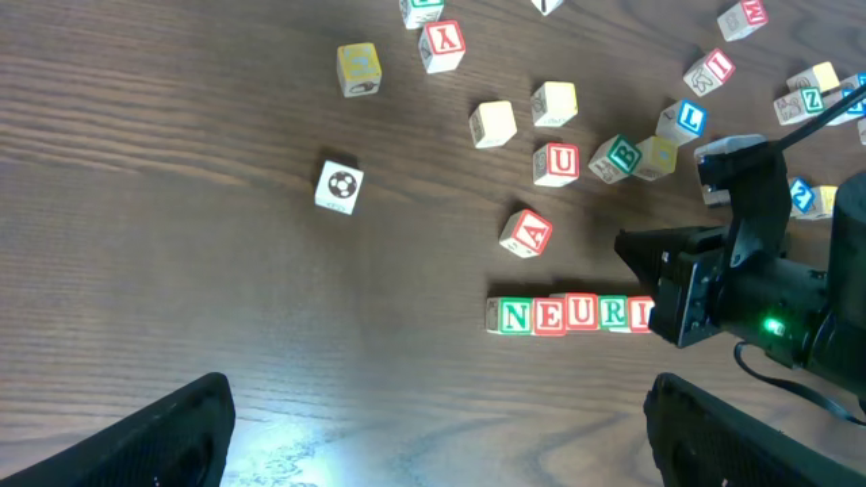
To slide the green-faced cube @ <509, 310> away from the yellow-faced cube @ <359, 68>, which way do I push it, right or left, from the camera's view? right
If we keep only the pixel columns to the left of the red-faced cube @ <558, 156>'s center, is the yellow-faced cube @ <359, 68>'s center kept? yes
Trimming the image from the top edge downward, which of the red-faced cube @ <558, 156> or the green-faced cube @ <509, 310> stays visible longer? the green-faced cube
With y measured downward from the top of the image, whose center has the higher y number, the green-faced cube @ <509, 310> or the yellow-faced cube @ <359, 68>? the green-faced cube
